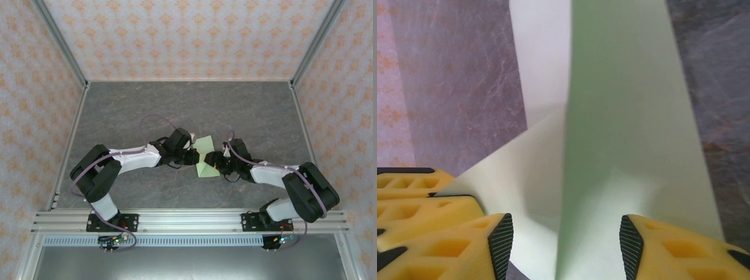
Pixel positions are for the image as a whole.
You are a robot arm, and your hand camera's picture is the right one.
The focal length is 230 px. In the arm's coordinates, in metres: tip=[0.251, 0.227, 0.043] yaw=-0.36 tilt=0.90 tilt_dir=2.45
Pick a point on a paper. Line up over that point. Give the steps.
Paper: pixel (622, 116)
Where the gripper would land: (611, 202)
Gap right in the picture ≈ 0.003 m
Gap up in the picture ≈ 0.042 m
Picture right, in the arm's axes = (cos(yaw), sin(yaw)) = (cos(-0.36), sin(-0.36)) = (0.936, -0.352)
Picture up, in the arm's axes = (-sin(yaw), cos(yaw)) = (0.352, 0.936)
Move = gap right × picture right + gap up × picture up = 0.003 × (0.936, -0.352) + 0.042 × (0.352, 0.936) = (0.018, 0.038) m
Goal = tip + move = (0.251, 0.227) + (0.018, 0.038) = (0.269, 0.265) m
Length of the move = √(0.018² + 0.038²) = 0.042 m
Lined up to begin with (within 0.02 m)? 0.042 ≥ 0.02, so no
